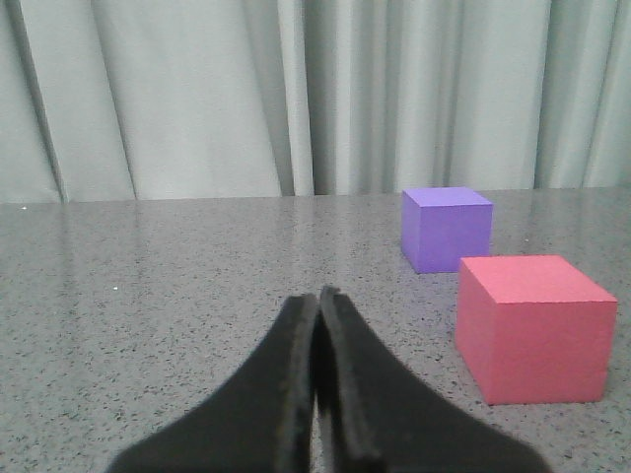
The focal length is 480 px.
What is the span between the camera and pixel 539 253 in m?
0.450

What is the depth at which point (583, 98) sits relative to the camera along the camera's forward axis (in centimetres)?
64.4

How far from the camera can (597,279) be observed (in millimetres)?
394

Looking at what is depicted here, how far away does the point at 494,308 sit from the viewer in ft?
0.786

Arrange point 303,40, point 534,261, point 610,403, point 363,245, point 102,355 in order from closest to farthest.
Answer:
point 610,403 → point 534,261 → point 102,355 → point 363,245 → point 303,40

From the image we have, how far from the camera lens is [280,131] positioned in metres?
0.658

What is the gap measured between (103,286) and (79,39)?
343mm

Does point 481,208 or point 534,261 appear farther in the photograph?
point 481,208

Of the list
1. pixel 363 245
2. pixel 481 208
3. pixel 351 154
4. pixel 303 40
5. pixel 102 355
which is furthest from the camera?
pixel 351 154

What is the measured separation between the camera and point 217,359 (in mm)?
297

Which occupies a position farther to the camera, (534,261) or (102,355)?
(102,355)

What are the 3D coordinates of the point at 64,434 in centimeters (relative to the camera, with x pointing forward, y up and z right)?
(23.9, -10.8, -12.3)

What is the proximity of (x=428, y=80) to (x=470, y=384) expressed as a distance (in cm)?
45.8

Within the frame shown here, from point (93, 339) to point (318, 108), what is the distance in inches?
16.77

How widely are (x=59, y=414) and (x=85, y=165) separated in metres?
0.453

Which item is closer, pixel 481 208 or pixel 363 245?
pixel 481 208

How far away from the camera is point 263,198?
2.156ft

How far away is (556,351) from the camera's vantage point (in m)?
0.243

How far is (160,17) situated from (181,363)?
1.505 ft

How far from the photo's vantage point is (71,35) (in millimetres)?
582

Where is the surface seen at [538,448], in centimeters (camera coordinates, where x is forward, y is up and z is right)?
(22.3, -10.7, 10.2)

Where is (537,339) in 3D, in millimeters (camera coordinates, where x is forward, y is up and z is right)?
(241, -62, 110)

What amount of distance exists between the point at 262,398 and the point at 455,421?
0.027 m
